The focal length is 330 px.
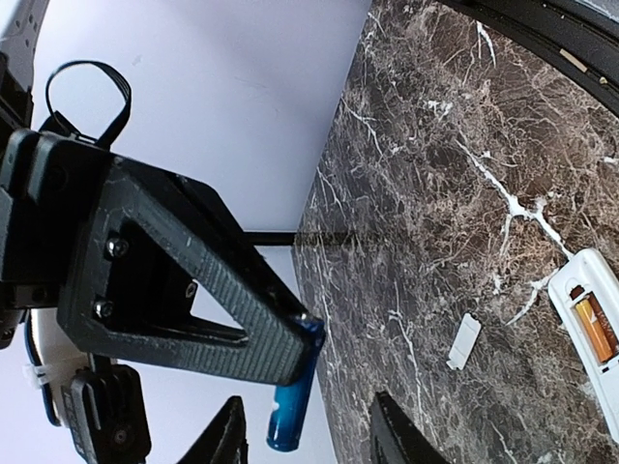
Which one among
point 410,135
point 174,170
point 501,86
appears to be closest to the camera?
point 501,86

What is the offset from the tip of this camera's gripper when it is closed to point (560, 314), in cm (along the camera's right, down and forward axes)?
(17.6, 0.2, 8.3)

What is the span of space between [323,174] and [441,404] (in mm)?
492

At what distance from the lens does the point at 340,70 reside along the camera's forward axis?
61.5 cm

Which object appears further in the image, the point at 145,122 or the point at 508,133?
the point at 145,122

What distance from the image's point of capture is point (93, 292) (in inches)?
3.38

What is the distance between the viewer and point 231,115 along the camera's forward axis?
2.155ft

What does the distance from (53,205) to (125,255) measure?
1.04 inches

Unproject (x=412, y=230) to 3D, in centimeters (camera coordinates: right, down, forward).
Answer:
(13.3, -0.3, 38.2)

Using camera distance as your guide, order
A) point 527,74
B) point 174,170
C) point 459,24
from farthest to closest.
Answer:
point 174,170, point 459,24, point 527,74

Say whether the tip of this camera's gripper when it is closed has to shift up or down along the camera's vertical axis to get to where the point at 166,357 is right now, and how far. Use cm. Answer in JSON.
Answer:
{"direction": "up", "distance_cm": 1.9}

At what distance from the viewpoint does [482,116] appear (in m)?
0.264

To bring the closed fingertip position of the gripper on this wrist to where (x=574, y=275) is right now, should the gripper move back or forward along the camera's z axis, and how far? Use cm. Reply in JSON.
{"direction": "forward", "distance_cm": 7.1}

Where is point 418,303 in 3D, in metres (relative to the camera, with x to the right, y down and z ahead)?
(0.137, 0.082, 0.367)

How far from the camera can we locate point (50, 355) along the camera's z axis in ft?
0.348

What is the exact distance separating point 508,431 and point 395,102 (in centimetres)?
40.4

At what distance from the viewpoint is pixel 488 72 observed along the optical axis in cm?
24.9

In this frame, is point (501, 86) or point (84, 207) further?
point (501, 86)

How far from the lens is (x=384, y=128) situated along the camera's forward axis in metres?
0.438

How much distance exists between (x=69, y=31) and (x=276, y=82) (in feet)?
1.401

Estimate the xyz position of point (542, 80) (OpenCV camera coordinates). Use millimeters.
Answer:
(190, -120, 194)

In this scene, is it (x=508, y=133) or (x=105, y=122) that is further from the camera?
(x=105, y=122)

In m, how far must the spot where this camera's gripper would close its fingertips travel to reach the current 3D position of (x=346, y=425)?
0.542

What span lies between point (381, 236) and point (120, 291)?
1.312 ft

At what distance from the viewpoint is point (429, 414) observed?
1.065ft

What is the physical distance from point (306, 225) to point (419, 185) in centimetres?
43.7

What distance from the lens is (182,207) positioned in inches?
3.43
